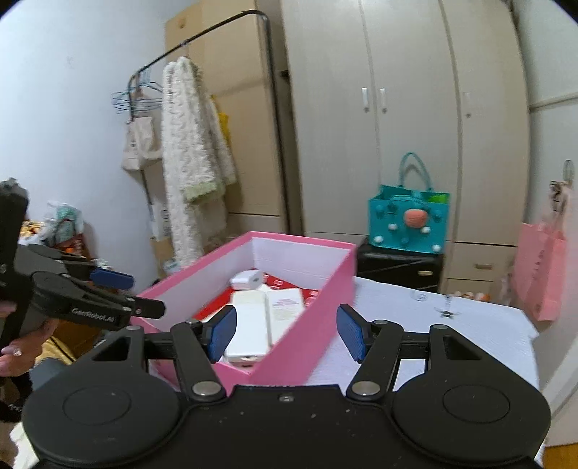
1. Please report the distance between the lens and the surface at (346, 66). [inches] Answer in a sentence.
From where the picture was taken, the surface at (346, 66) is about 35.8in away.
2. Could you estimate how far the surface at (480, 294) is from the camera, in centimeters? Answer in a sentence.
Seen from the camera, the surface at (480, 294) lies at a depth of 104.9cm.
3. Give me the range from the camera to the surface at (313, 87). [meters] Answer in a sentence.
The surface at (313, 87) has a depth from the camera of 1.003m.
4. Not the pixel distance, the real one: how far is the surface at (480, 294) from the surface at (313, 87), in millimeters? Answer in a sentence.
The actual distance between the surface at (480, 294) and the surface at (313, 87) is close to 1240mm.
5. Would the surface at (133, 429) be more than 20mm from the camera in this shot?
yes
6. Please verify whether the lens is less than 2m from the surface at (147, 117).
yes
